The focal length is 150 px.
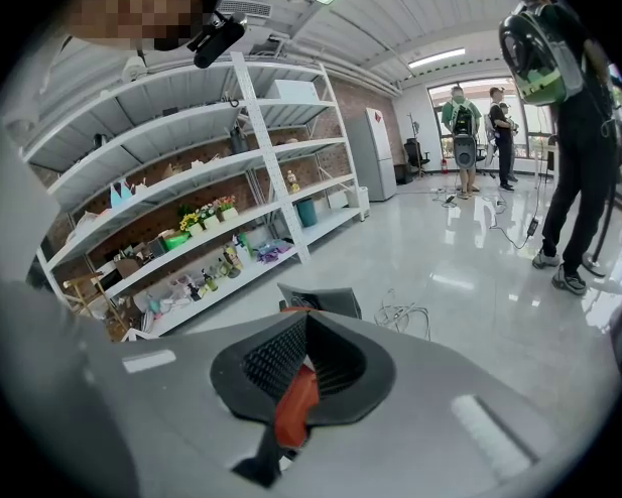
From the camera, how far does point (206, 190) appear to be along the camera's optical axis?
4.040 feet

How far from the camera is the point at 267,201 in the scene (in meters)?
1.611

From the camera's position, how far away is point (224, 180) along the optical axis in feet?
4.309

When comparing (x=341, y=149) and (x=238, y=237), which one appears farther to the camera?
(x=341, y=149)

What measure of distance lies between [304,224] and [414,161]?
4029 mm

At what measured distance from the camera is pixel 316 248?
4.959 feet

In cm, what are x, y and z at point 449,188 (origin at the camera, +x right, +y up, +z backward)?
(240.1, 104.3, -201.0)

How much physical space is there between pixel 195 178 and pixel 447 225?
208.2 centimetres

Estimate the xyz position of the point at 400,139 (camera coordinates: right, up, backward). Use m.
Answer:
(2.632, 3.189, -3.509)

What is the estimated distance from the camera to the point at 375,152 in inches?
74.32

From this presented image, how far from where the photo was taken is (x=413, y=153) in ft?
10.779

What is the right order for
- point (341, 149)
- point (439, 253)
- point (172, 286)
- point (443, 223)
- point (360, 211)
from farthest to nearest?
point (341, 149)
point (360, 211)
point (443, 223)
point (172, 286)
point (439, 253)

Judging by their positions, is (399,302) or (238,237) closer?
(399,302)

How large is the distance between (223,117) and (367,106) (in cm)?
324.7

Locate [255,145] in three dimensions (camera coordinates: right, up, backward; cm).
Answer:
(-58.9, 109.1, -138.0)

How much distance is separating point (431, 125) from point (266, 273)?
204.12 inches

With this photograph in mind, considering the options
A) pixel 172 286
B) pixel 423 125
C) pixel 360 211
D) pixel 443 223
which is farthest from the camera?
pixel 423 125

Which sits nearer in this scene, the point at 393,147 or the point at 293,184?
the point at 293,184

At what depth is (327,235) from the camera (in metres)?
1.715

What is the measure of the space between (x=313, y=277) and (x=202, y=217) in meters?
0.923

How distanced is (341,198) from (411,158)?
3113 mm

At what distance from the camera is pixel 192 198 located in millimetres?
1170

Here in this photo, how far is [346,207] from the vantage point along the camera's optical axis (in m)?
2.348
